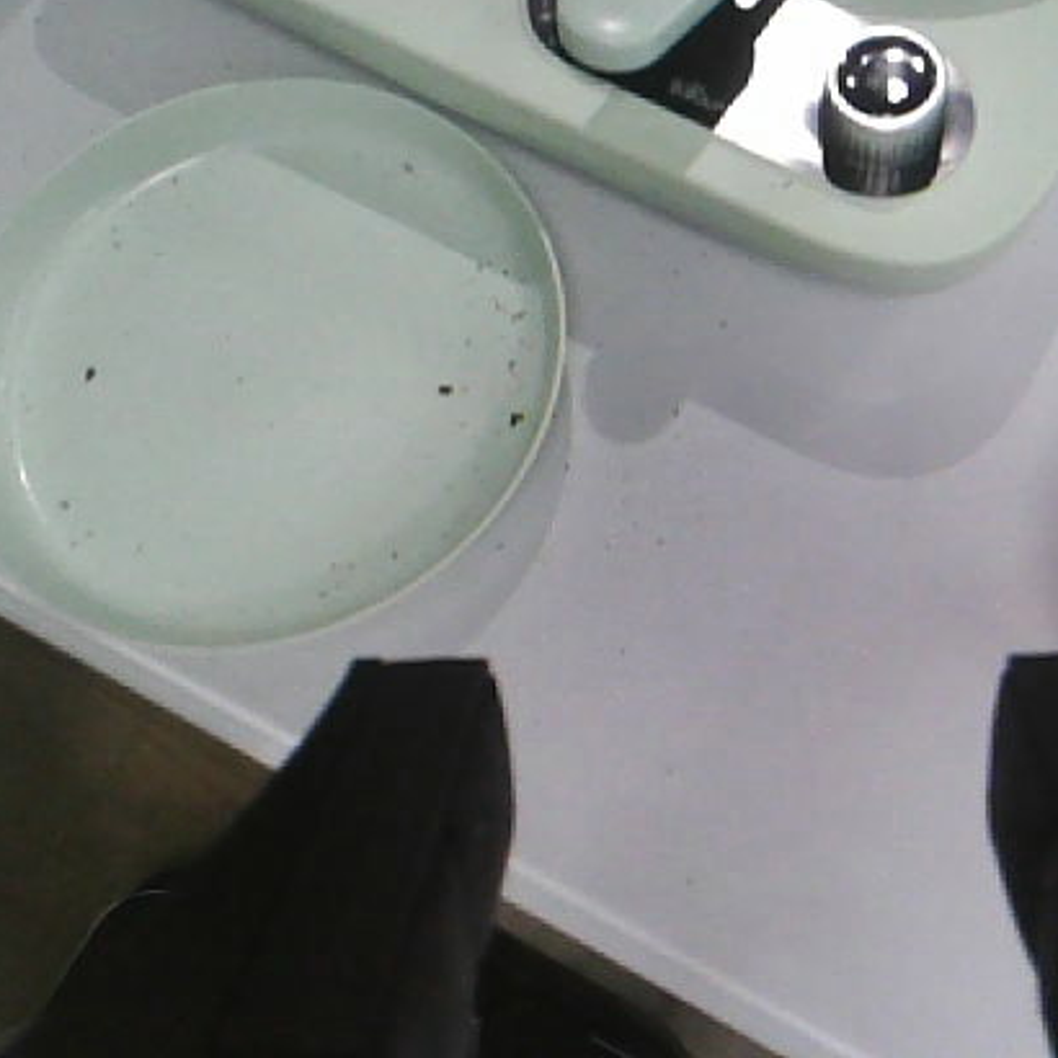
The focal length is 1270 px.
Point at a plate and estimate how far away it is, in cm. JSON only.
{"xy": [254, 359], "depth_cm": 39.4}
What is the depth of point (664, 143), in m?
0.35
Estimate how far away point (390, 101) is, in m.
0.40
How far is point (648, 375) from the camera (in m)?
0.39
